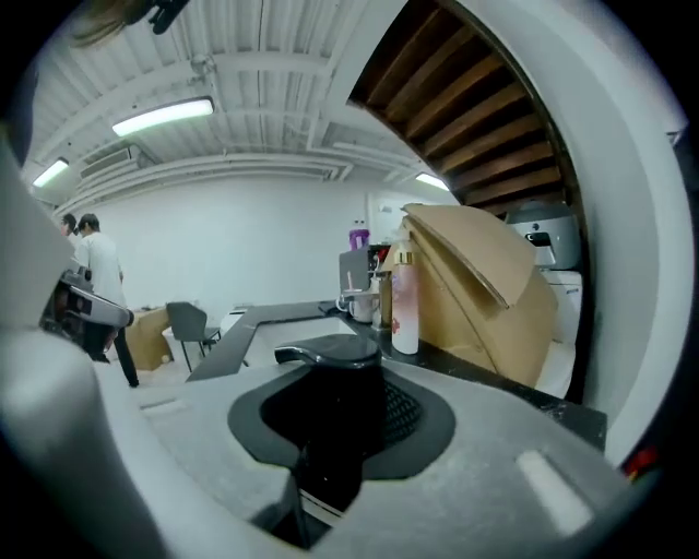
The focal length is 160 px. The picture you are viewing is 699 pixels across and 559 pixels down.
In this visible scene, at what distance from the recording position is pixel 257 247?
7.304ft

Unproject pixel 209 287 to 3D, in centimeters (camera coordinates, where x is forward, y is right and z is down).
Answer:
(201.7, -203.1, 15.8)

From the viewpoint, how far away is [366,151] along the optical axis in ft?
6.17

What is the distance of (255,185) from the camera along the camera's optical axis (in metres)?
2.15

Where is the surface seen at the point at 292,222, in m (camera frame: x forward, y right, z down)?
(2.365, -0.833, -0.832)

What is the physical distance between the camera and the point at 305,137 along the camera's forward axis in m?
1.85

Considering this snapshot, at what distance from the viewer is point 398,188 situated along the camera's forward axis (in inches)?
113.69

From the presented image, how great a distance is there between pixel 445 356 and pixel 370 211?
2.79 metres

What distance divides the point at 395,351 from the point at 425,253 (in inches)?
8.53

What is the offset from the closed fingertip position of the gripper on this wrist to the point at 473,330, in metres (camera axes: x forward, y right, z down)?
(0.134, 0.228, 0.040)

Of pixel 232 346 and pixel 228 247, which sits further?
pixel 228 247

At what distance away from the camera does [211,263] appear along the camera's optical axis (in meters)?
2.02

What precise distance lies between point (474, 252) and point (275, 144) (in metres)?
2.80

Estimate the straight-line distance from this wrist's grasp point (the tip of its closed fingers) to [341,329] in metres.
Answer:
0.51

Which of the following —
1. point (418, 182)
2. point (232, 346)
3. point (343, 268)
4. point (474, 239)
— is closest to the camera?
point (474, 239)

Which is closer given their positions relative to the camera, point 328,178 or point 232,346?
point 232,346

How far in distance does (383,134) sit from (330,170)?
1.00 m

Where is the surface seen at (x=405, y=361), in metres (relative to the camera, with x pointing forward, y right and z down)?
(0.292, 0.114, 0.166)

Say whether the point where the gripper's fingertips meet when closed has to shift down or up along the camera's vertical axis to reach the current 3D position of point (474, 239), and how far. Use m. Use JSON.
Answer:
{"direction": "up", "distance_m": 0.126}

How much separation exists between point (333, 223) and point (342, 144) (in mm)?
1152

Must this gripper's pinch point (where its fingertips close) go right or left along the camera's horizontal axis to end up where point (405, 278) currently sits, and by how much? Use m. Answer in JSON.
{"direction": "right", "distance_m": 0.127}

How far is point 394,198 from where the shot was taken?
9.429 feet

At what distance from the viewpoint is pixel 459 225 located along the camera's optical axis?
0.972 ft

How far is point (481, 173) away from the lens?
1.28m

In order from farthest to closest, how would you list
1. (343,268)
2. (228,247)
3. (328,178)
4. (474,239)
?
(328,178), (228,247), (343,268), (474,239)

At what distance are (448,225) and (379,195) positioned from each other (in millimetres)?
2875

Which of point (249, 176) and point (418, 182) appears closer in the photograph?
point (249, 176)
